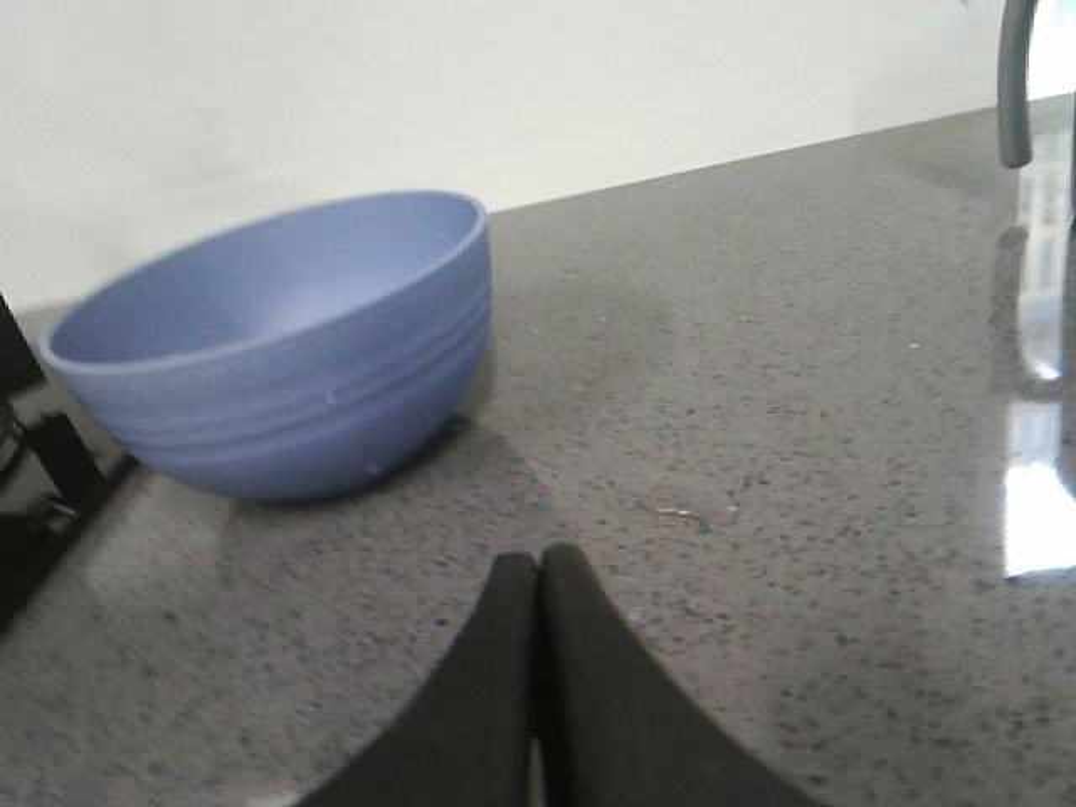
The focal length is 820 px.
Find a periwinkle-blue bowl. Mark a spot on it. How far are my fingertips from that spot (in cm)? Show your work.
Where the fingertips would meet: at (549, 609), depth ≈ 11.7 cm
Periwinkle-blue bowl: at (290, 353), depth ≈ 21.9 cm
Forward = object depth - fingertip depth = 21.9 - 11.7 = 10.2 cm
Right of the fingertips ≈ -6.8 cm
Down from the fingertips ≈ -4.0 cm
Distance = sqrt(forward^2 + right^2 + down^2) = sqrt(10.2^2 + (-6.8)^2 + (-4.0)^2) = 12.9 cm
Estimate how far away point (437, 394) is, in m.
0.26
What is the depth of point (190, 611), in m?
0.24
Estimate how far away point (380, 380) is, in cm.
23.5
